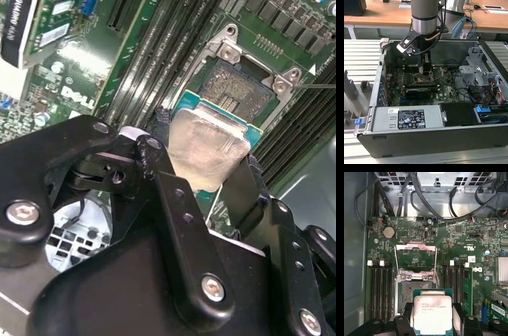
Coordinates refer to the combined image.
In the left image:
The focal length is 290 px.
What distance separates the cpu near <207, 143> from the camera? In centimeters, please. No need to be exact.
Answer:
about 14 centimetres
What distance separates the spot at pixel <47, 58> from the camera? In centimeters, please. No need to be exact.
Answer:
about 21 centimetres
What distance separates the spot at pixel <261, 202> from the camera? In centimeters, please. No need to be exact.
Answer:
about 12 centimetres
